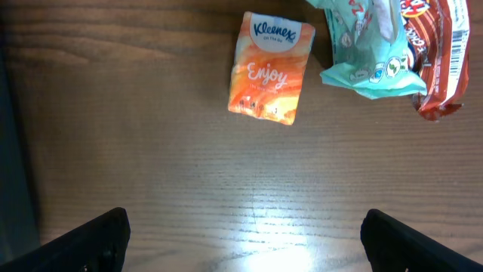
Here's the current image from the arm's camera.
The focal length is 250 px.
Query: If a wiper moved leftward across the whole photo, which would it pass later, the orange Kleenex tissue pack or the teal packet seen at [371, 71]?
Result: The orange Kleenex tissue pack
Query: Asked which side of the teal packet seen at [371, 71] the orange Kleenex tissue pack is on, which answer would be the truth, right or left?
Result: Left
